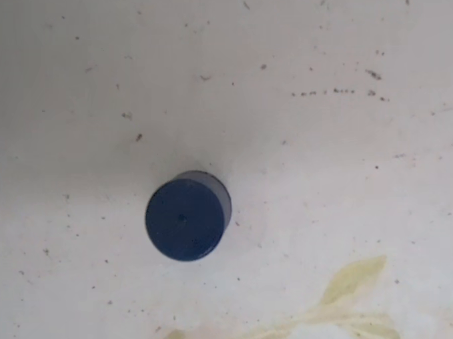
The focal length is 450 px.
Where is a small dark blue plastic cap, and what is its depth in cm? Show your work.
Pixel: (187, 213)
Opposite edges: (151, 197), (223, 232)
Apparent span = √((223 - 151)² + (232 - 197)²) = 80 px
True span ≈ 2.4 cm
Depth = focal length × true span / apparent span = 450 × 2.4 / 80 = 13.5 cm
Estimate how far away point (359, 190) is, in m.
0.166
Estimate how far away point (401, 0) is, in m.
0.155
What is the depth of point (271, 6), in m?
0.153
